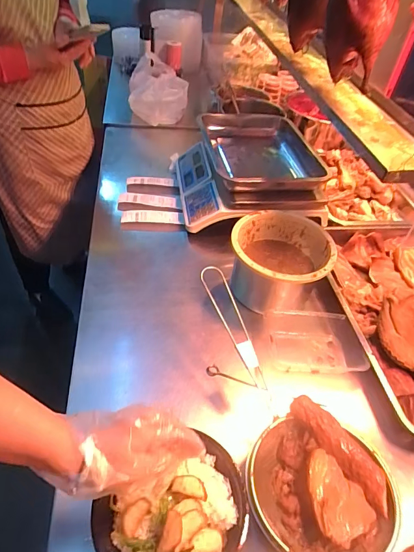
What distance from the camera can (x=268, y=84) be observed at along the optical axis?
141.4cm

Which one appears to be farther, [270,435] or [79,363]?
[79,363]

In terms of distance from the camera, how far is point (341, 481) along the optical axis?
45.6cm

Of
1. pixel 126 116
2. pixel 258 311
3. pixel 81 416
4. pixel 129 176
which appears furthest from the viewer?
pixel 126 116

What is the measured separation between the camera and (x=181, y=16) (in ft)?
5.308

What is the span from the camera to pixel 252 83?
162.3 centimetres

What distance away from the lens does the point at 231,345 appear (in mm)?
650

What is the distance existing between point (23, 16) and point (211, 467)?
1.103 meters

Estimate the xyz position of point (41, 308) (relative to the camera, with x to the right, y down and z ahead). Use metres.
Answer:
(-0.767, 0.153, 1.742)

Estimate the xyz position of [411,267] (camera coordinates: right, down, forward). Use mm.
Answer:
(446, -18, 820)

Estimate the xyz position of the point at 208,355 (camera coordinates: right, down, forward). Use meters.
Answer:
(0.003, 0.136, 0.640)

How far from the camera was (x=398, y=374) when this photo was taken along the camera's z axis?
618 mm

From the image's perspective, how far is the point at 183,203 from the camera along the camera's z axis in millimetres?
972

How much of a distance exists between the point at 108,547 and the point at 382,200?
1.023 metres

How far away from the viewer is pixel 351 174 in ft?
3.476

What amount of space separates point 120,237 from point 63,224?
573 millimetres

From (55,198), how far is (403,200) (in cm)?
106.5

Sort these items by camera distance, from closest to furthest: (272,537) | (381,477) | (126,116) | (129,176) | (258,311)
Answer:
1. (272,537)
2. (381,477)
3. (258,311)
4. (129,176)
5. (126,116)

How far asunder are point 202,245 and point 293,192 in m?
0.244

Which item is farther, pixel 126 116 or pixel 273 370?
pixel 126 116

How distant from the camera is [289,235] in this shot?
0.785 meters

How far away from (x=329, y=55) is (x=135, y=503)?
0.764 m

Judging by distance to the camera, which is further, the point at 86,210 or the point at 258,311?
the point at 86,210
